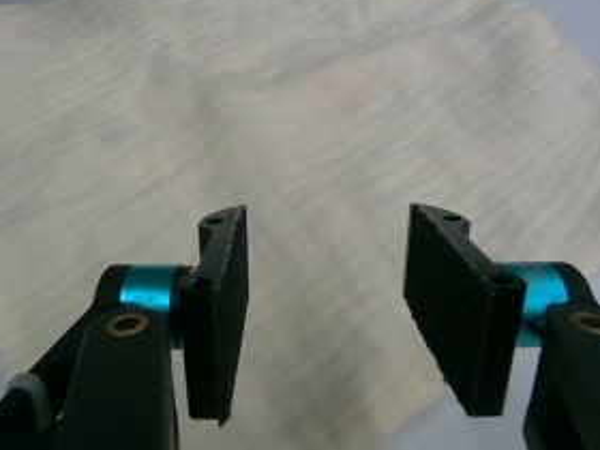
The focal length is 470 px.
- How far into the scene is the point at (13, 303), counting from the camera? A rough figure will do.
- Roughly 0.17 m.
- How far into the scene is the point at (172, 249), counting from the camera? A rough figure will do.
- Roughly 0.18 m.
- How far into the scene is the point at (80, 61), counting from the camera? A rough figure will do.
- Roughly 0.24 m.
